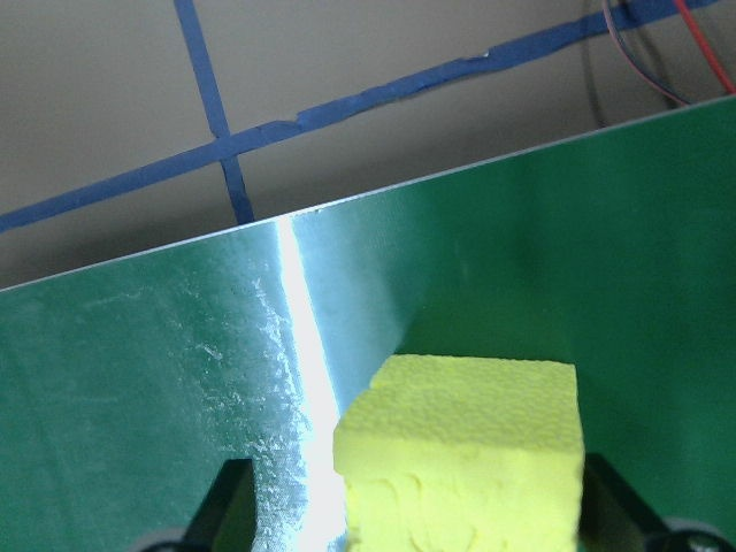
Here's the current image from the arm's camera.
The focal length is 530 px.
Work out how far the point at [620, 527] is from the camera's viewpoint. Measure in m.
about 0.117 m
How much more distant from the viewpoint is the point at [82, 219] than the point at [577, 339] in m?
about 0.134 m
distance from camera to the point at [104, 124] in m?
about 0.285 m
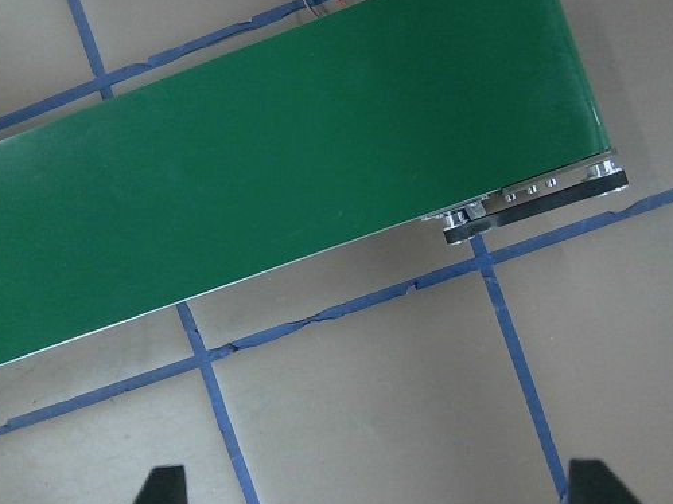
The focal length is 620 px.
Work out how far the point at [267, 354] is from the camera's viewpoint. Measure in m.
about 0.508 m
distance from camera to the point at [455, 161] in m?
about 0.421 m
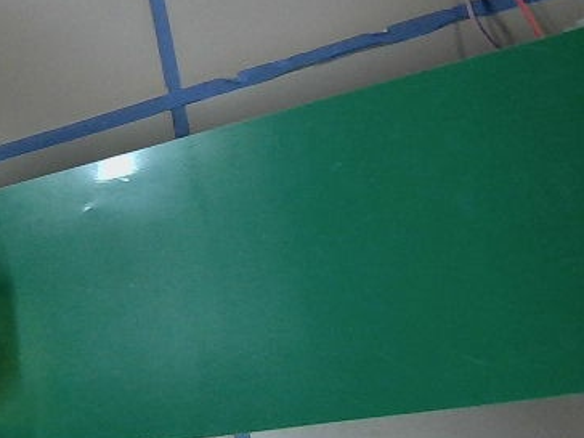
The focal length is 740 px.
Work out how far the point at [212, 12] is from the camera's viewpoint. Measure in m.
about 0.446 m
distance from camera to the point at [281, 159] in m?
about 0.357 m
